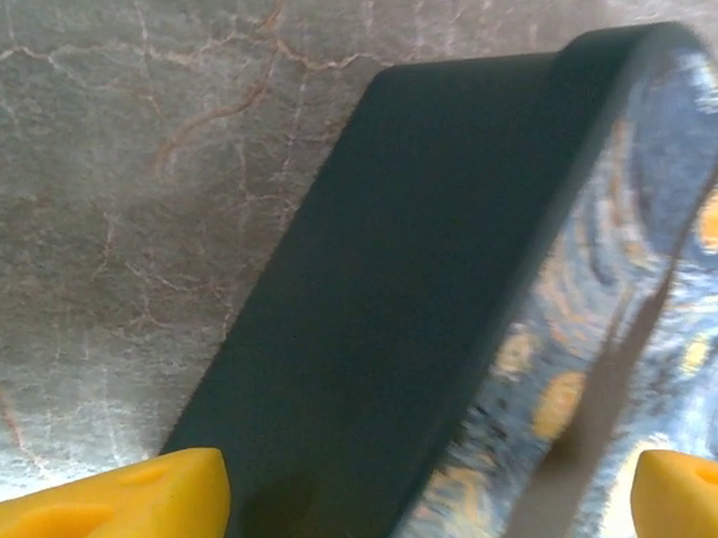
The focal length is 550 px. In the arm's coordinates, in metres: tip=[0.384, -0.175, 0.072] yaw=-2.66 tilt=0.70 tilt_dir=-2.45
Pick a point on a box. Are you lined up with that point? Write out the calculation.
Box: at (443, 356)
Spot straight below the gripper: (429, 475)
Offset right in the picture ≈ -0.004 m
Offset up in the picture ≈ 0.027 m
Picture right, in the arm's axes = (cos(yaw), sin(yaw)) = (cos(-2.66), sin(-2.66)) = (-0.886, -0.463)
Picture up, in the arm's axes = (-sin(yaw), cos(yaw)) = (0.463, -0.886)
Move = offset right × picture right + offset up × picture up = -0.004 × (-0.886, -0.463) + 0.027 × (0.463, -0.886) = (0.016, -0.022) m
New position = tip + move = (0.384, -0.175) + (0.016, -0.022) = (0.400, -0.197) m
Distance to move = √(0.016² + (-0.022)²) = 0.027 m
Lined up (within 0.02 m)? 0.027 ≥ 0.02, so no
